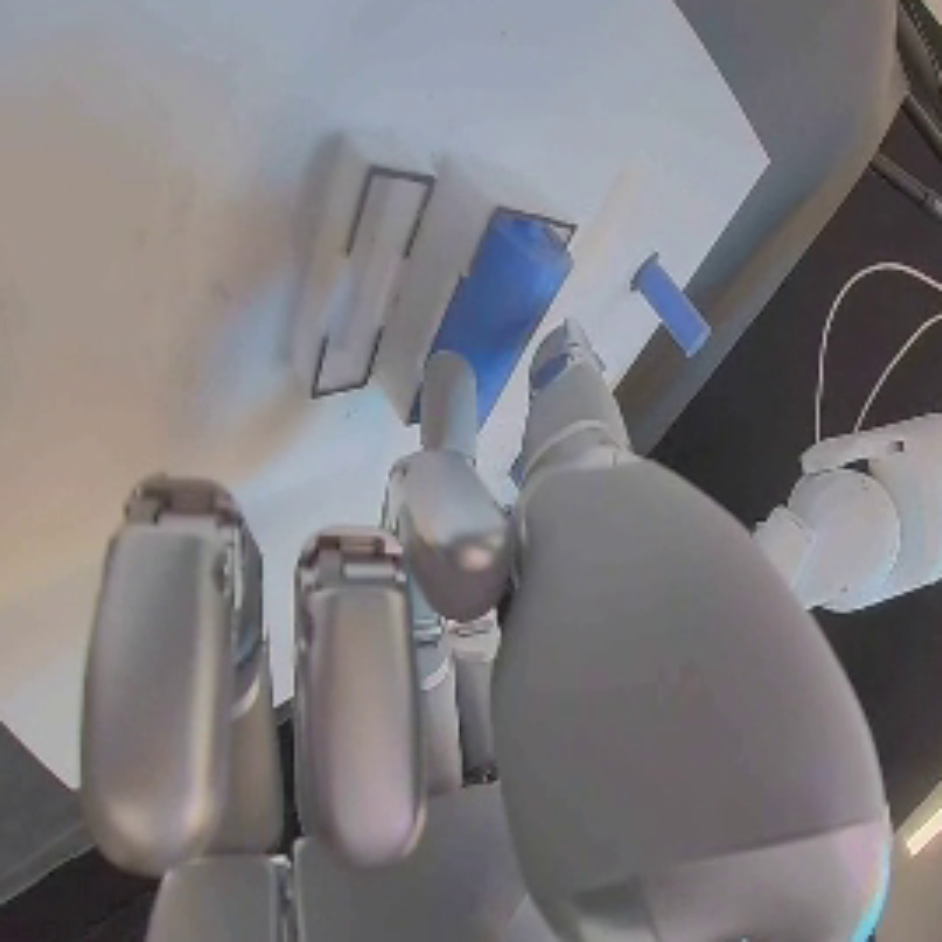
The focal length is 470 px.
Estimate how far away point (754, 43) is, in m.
0.159
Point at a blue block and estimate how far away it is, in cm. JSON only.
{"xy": [506, 299], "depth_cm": 12.4}
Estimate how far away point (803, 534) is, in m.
0.301
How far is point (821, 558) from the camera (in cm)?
30.0
